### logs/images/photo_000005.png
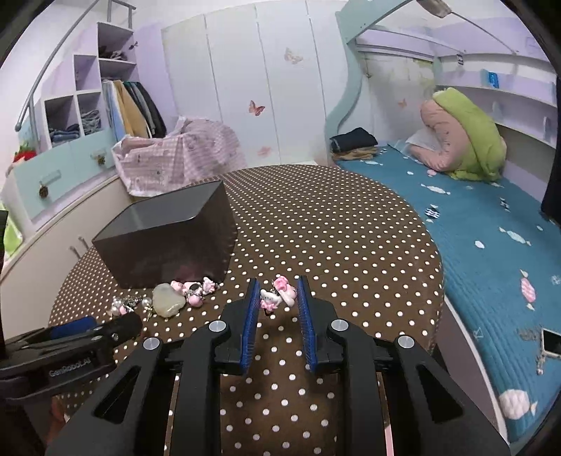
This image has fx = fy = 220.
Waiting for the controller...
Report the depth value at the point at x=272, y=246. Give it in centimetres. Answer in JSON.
{"value_cm": 23}
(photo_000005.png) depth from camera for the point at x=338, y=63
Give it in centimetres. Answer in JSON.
{"value_cm": 125}
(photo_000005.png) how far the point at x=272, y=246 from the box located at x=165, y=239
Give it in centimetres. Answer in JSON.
{"value_cm": 11}
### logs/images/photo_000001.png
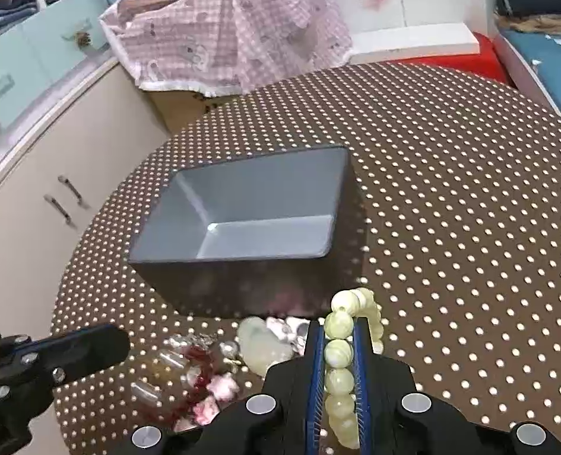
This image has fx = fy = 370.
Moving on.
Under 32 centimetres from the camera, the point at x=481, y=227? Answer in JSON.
{"value": true}
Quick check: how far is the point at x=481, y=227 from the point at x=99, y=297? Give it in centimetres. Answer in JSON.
{"value_cm": 35}
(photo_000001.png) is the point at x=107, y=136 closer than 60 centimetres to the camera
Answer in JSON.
{"value": false}
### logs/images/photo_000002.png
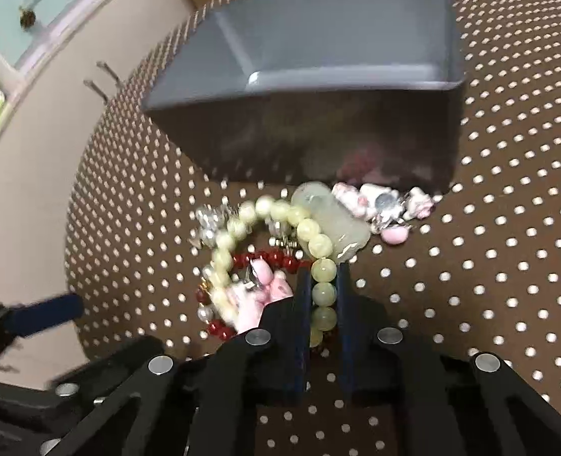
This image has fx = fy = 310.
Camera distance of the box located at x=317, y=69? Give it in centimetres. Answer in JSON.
{"value_cm": 19}
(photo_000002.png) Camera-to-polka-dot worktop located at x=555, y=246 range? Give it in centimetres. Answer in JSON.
{"value_cm": 10}
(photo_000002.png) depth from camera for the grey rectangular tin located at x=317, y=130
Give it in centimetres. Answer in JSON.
{"value_cm": 11}
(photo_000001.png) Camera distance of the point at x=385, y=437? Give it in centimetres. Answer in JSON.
{"value_cm": 7}
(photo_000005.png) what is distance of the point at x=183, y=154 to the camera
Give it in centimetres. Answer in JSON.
{"value_cm": 90}
